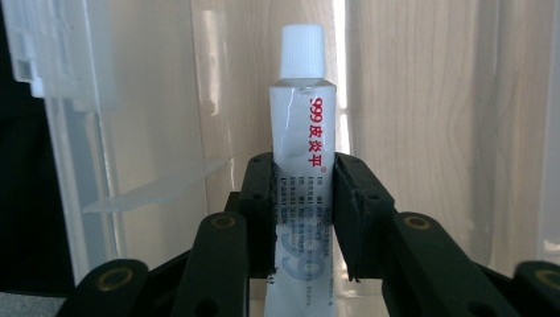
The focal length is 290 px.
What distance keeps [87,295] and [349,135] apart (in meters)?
0.146

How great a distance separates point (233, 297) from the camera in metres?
0.050

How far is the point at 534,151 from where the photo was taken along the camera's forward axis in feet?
0.558

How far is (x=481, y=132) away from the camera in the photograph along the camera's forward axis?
169mm

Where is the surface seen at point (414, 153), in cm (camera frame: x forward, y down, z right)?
(17.1, -0.3, 8.0)

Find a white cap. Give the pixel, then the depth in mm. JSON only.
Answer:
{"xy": [301, 49], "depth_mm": 90}

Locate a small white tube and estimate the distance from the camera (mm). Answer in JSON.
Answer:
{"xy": [301, 159], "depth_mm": 91}

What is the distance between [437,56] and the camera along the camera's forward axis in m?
0.164

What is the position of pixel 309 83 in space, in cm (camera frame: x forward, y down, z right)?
(8.8, -2.3, 0.9)

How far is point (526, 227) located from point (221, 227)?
19.9 cm

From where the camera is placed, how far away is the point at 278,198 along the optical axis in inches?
3.70

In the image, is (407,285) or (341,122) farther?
(341,122)

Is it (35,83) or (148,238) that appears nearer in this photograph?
(35,83)

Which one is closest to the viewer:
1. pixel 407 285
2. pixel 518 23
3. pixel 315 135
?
pixel 407 285

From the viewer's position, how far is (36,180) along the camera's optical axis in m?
0.177

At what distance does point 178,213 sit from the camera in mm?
177

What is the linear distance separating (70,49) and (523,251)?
0.250 m

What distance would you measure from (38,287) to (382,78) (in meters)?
0.250

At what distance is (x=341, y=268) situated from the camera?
180 millimetres
